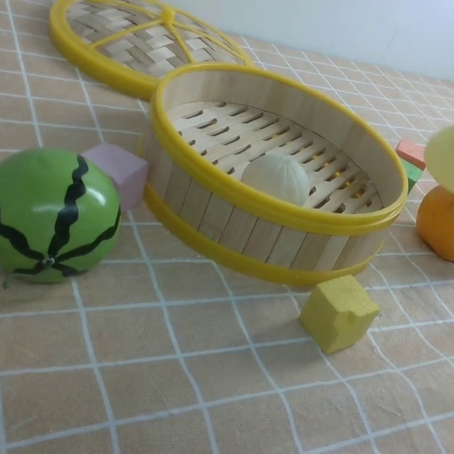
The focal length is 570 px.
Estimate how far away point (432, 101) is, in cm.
92.6
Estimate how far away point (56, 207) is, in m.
0.296
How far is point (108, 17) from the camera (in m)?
0.578
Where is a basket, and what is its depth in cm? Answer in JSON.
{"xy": [232, 112], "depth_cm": 54.5}
